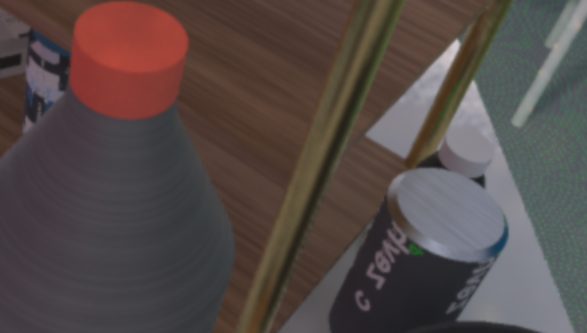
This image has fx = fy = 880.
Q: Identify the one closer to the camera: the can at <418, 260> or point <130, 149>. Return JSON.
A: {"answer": "point <130, 149>"}
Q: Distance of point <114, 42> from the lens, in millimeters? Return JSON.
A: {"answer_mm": 220}
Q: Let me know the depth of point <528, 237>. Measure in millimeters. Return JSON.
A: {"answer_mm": 674}
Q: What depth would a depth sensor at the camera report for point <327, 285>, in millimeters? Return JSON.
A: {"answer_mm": 592}
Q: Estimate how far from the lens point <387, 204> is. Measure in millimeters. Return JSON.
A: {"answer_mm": 488}
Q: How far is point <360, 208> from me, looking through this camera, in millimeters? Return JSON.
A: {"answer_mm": 635}
